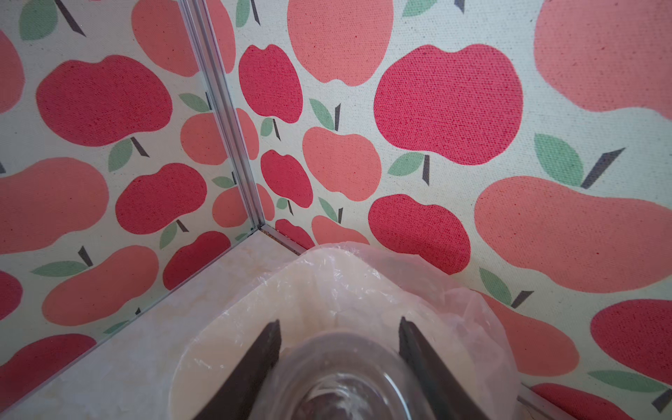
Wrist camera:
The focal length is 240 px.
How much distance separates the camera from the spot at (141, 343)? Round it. 48 cm
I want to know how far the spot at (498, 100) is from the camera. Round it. 28 cm
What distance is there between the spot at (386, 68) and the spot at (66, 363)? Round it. 82 cm
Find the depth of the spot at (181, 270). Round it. 64 cm
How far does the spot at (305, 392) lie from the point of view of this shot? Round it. 8 cm
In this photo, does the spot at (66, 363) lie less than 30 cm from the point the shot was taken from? nope
